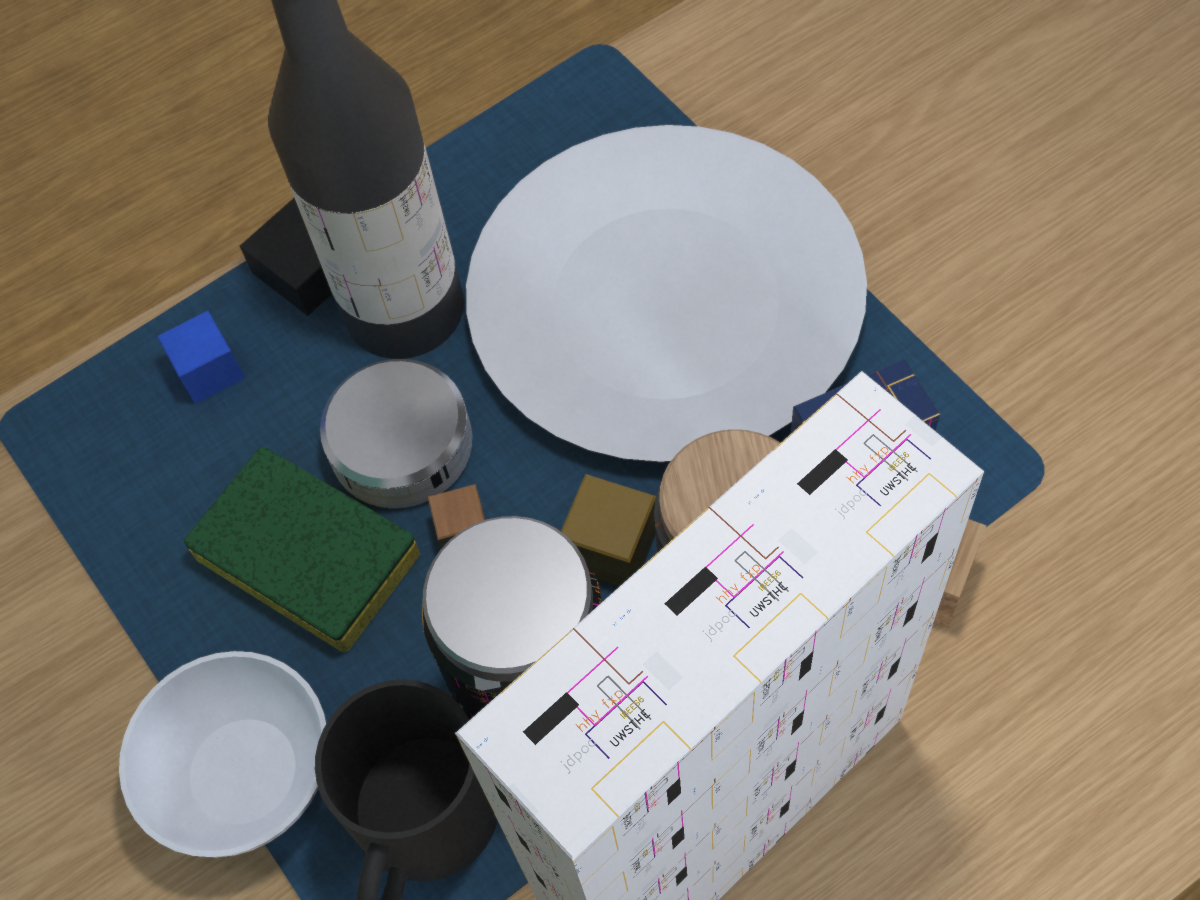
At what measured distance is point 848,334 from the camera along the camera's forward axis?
91.8cm

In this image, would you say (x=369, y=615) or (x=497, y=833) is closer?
(x=497, y=833)

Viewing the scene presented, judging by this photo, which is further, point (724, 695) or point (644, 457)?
point (644, 457)

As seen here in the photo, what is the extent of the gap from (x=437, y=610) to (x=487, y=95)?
1.44 m

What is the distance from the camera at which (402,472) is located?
34.67 inches

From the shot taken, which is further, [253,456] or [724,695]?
[253,456]

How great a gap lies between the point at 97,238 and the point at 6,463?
43.86 inches

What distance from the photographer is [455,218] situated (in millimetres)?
1004

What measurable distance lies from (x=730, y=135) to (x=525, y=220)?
14.1 cm

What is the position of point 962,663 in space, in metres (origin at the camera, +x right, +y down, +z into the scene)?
(0.196, 0.116, 0.845)

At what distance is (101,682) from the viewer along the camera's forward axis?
2.865ft

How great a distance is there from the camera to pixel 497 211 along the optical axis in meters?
0.97

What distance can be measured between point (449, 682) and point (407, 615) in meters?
0.14

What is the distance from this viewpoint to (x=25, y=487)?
0.94 meters

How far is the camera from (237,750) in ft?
2.77

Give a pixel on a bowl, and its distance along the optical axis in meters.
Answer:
[222, 754], 0.843 meters

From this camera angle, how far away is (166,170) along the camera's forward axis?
2.03 metres

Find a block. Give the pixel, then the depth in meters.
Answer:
(201, 357), 0.927 meters

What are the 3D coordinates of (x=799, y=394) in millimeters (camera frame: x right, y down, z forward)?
(116, -32, 905)
